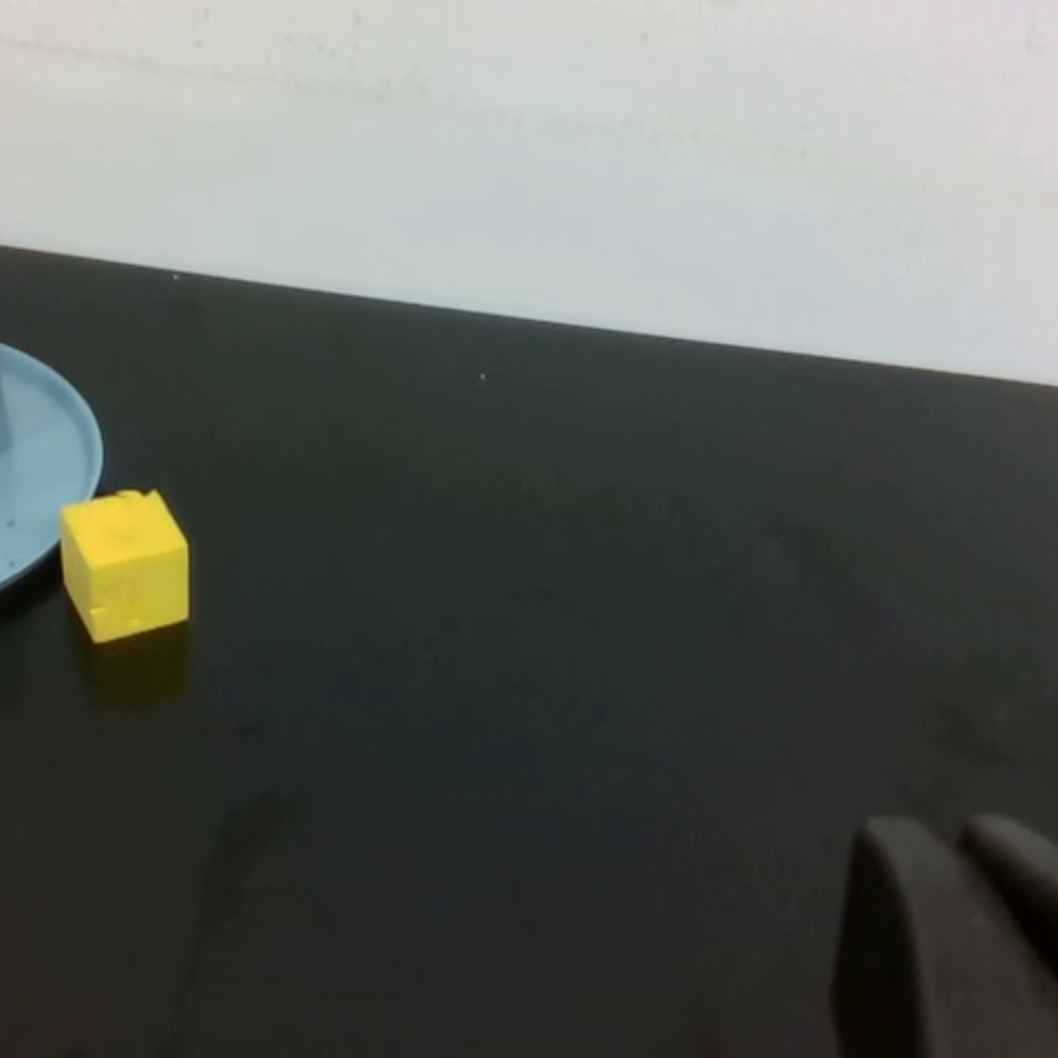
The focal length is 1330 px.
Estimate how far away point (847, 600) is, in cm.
38.9
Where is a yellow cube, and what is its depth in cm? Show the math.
Location: (124, 545)
Opposite edges: (109, 498), (143, 630)
Size in the image = √((143 - 109)² + (630 - 498)²) = 136 px
True size ≈ 3.6 cm
Depth = focal length · true size / size in the image = 1330 · 3.6 / 136 = 35.2 cm
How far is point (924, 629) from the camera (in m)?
0.383
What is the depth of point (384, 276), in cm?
49.3
